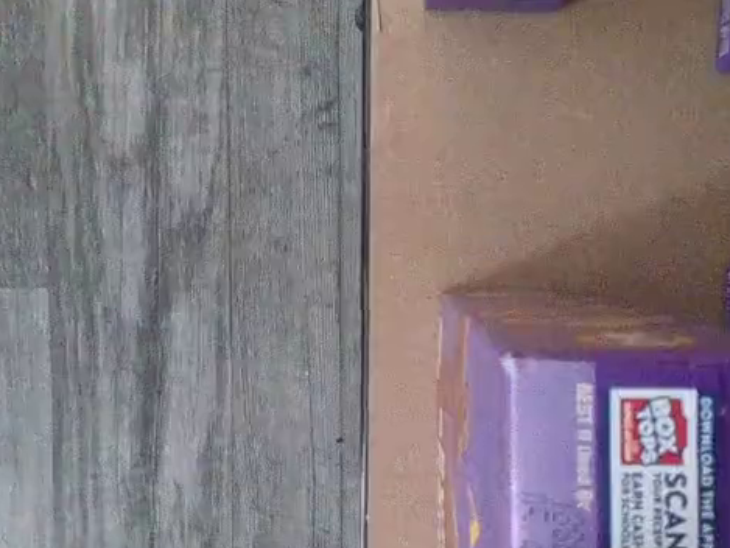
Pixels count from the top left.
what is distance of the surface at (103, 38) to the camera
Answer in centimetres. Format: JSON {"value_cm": 40.7}
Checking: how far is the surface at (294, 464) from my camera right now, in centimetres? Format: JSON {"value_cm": 41.1}
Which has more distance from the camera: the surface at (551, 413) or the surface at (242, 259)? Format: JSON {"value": "surface at (242, 259)"}
